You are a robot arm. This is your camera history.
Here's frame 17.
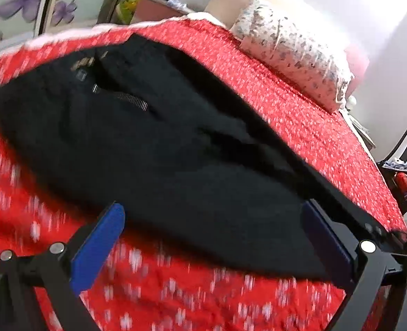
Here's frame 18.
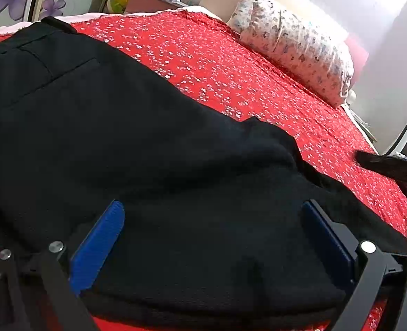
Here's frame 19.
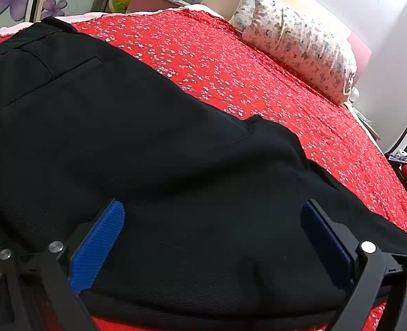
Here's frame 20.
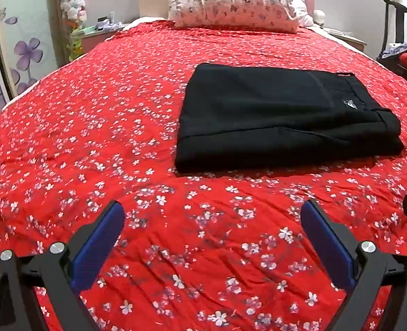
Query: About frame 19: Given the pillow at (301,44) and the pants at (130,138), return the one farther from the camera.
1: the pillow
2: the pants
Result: 1
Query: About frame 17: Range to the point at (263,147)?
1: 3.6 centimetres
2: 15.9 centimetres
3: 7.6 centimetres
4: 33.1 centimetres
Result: 4
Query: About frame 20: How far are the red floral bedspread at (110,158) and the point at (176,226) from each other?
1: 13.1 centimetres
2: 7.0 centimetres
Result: 1
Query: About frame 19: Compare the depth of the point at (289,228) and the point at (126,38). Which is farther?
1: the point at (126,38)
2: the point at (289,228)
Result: 1
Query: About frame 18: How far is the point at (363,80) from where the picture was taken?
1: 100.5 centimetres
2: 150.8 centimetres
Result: 2
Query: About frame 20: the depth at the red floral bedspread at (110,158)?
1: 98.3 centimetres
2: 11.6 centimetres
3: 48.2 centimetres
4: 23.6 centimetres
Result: 4
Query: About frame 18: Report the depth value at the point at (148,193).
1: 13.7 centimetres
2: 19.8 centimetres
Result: 1
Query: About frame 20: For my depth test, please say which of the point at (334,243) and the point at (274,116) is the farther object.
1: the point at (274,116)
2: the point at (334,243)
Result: 1
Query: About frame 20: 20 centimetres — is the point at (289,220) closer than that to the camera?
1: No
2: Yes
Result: 2
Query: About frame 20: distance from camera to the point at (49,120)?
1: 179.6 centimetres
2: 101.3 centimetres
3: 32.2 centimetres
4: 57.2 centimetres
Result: 3
